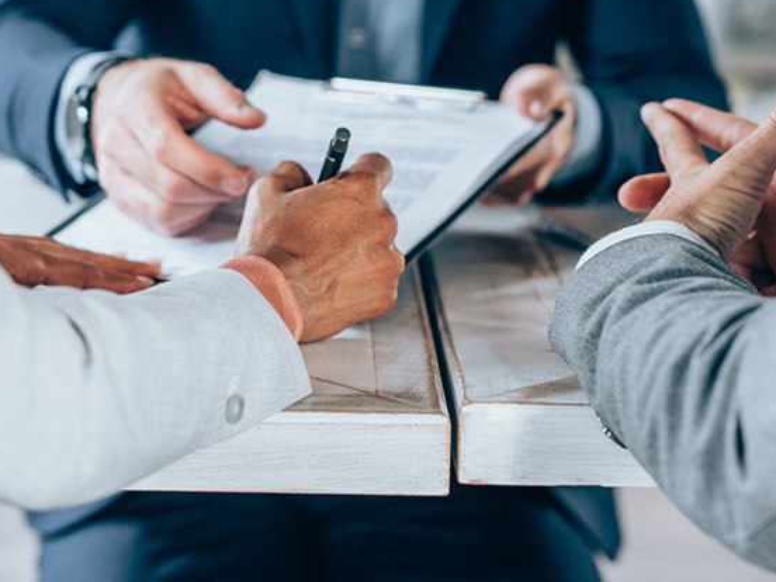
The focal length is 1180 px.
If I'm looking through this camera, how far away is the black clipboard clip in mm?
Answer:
approx. 789 millimeters
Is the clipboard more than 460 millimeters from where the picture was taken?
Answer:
yes
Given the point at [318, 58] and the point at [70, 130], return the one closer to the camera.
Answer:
the point at [70, 130]
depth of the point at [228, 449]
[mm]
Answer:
approx. 512 millimeters
